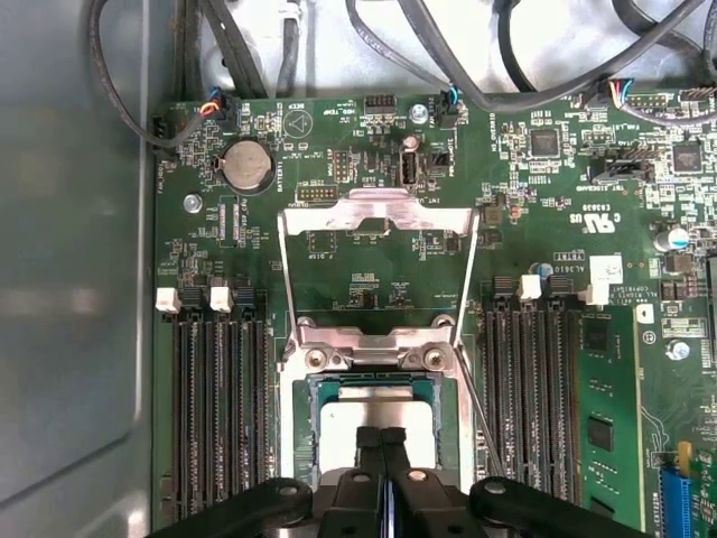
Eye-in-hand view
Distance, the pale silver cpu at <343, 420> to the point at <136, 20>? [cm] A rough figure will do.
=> 18
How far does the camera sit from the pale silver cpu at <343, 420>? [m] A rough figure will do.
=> 0.17
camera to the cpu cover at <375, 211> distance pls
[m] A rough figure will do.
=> 0.13
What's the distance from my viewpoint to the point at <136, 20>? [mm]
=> 174
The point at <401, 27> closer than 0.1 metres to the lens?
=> no
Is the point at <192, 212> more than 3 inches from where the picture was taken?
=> yes
